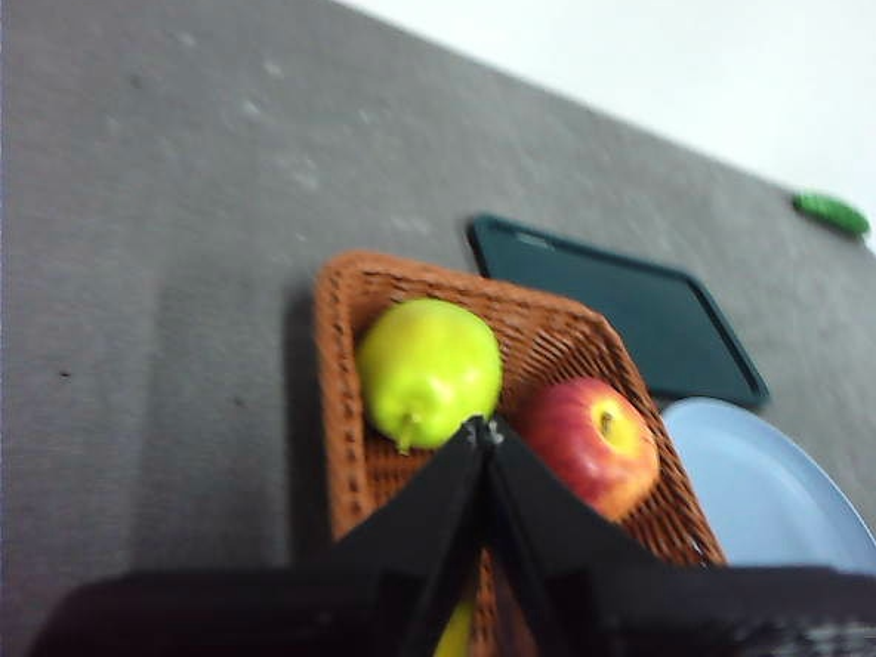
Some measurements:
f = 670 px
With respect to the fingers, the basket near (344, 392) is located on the left.
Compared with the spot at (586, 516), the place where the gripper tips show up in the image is higher.
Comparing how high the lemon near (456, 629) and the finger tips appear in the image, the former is lower.
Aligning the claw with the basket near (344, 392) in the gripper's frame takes 2.3 inches to the left and 2.4 inches down.
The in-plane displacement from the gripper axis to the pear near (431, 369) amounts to 0.9 inches to the left and 2.3 inches down.
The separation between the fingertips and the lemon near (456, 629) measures 1.6 inches.
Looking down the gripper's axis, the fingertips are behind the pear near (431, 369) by 6.0 inches.
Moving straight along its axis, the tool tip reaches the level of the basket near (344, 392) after 5.3 inches.
